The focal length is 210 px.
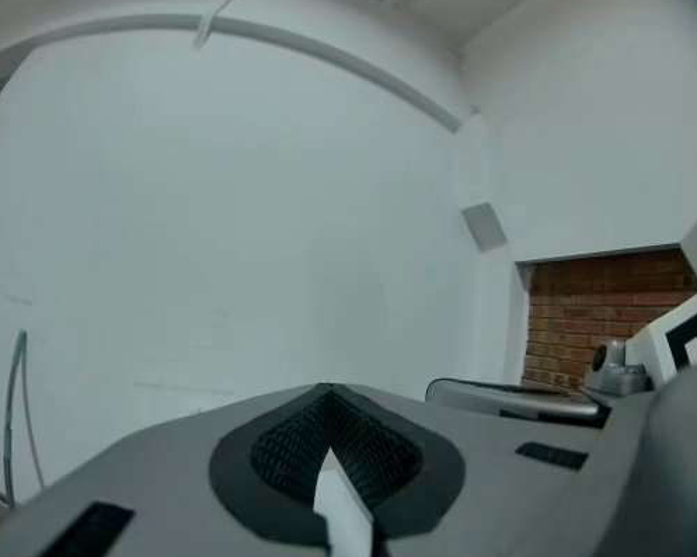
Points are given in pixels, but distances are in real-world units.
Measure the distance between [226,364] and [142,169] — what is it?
557mm

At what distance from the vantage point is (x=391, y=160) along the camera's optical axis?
28.38 inches

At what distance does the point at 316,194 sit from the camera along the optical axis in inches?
22.78

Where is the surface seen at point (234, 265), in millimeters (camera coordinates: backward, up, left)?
(-470, 32, 276)

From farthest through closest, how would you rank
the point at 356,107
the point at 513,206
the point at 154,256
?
the point at 513,206 → the point at 356,107 → the point at 154,256

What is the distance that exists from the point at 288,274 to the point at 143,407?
1.715ft

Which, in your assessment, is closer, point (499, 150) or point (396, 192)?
point (396, 192)

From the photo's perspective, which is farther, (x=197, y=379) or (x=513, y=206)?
(x=513, y=206)

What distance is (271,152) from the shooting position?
523 mm

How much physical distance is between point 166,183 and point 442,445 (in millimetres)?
661

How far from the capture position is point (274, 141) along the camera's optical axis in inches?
20.79

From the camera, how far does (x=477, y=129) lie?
0.936 meters

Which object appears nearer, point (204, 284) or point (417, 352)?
point (204, 284)

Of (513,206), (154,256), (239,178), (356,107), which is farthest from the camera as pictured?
(513,206)

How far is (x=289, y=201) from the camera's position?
0.542 metres

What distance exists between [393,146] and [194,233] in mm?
739

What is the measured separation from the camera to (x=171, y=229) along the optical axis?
0.402m

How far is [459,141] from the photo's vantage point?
94.1 centimetres

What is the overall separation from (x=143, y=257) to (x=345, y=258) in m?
0.531

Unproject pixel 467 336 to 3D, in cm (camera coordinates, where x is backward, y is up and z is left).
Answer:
(-86.6, -25.0, -52.9)

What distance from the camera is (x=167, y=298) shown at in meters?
0.392

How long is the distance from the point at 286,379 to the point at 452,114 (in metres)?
1.351

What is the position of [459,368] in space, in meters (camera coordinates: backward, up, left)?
(-0.835, -0.385, -0.486)
